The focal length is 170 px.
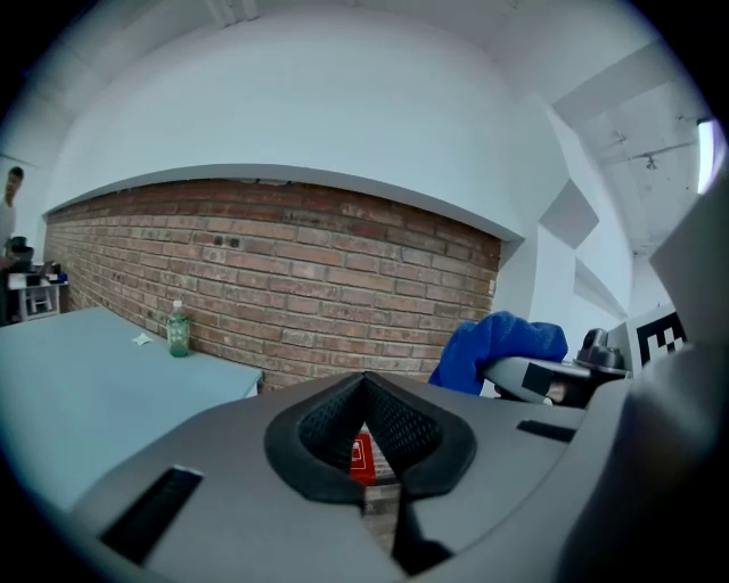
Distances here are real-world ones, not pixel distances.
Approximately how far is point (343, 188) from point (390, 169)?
0.527 ft

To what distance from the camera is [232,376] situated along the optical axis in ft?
1.530

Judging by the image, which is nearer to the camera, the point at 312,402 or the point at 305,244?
the point at 312,402

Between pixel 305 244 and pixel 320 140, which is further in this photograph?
pixel 305 244

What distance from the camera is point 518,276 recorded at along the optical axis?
565 mm

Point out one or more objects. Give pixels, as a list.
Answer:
- box (360,454)
- cloth (502,347)

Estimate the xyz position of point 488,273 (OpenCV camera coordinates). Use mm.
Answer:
(539, -71, 663)

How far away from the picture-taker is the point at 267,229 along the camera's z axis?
52.9 centimetres

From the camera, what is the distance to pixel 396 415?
0.075 m

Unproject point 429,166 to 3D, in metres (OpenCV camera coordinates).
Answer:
(0.202, -0.386, 0.453)

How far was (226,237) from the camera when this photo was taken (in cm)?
50.7

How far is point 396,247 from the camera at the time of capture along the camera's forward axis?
1.961ft

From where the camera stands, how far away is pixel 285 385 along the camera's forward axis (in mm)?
578

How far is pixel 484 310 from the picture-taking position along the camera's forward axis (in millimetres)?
675

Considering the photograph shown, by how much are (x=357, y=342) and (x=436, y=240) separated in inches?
19.04

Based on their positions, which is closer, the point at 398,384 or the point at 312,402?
the point at 312,402

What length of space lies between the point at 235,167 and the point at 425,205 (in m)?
0.628

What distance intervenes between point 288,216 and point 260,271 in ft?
0.696
